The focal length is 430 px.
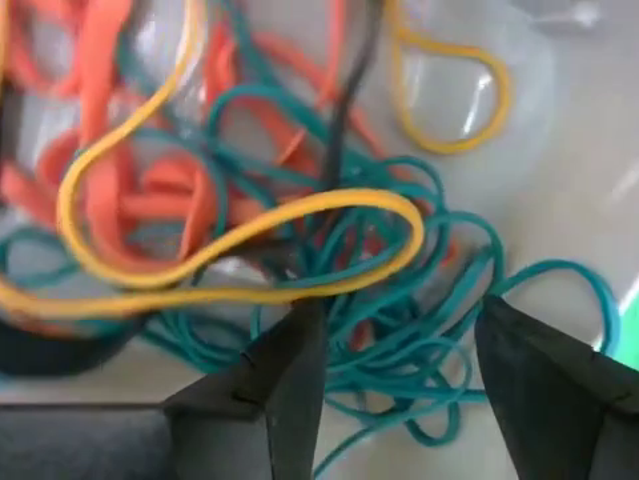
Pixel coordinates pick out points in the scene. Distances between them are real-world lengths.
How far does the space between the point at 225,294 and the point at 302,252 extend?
2.1 cm

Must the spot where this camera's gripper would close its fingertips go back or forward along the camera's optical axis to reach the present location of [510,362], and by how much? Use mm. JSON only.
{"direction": "back", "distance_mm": 28}

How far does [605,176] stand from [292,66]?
9.9 centimetres

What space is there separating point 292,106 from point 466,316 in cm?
8.0

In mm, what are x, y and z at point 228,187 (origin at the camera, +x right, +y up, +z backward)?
(-22, 13, -106)

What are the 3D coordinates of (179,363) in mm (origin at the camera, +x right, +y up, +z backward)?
(-38, -34, -122)

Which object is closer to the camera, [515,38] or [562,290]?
[515,38]

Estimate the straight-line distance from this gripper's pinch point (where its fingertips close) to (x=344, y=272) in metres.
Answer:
0.019

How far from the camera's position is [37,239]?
0.105 m

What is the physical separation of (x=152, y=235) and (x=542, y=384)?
0.292 feet

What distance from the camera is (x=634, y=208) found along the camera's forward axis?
12.9cm

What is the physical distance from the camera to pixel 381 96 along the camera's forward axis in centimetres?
10.6

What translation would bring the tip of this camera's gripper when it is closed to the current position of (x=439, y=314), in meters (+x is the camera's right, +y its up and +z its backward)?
(0.015, -0.001, -0.015)

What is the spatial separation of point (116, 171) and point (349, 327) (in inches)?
2.64

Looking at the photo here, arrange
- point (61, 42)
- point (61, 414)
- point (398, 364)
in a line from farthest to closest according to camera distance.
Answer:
point (398, 364)
point (61, 42)
point (61, 414)

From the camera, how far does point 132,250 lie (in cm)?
10.5

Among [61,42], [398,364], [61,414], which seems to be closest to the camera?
[61,414]

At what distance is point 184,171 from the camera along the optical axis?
0.103m

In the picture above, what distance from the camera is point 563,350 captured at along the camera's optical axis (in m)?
0.070

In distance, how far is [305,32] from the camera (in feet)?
0.321

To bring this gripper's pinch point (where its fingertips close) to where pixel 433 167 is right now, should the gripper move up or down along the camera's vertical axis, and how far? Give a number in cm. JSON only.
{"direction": "up", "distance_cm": 4.0}

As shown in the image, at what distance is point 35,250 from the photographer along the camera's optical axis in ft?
0.349

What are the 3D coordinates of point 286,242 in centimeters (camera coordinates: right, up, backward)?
(-0.8, -0.1, -10.9)

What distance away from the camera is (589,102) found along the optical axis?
4.50 inches

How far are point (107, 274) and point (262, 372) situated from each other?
2.11 inches

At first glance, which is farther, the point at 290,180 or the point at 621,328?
the point at 621,328
